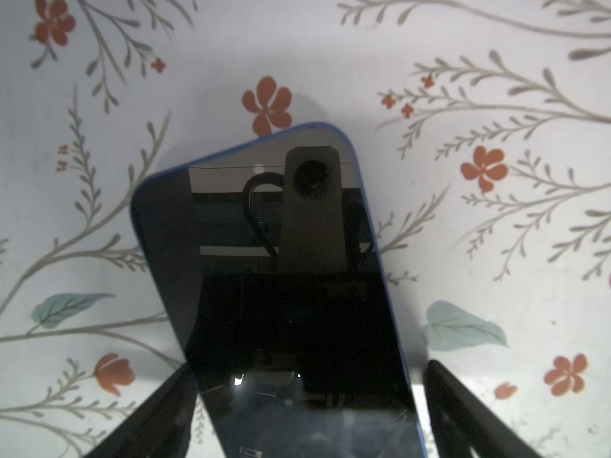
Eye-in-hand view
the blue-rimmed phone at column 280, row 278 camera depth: 90 millimeters.
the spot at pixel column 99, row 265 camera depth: 94 millimeters.
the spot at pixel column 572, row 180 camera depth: 86 millimeters.
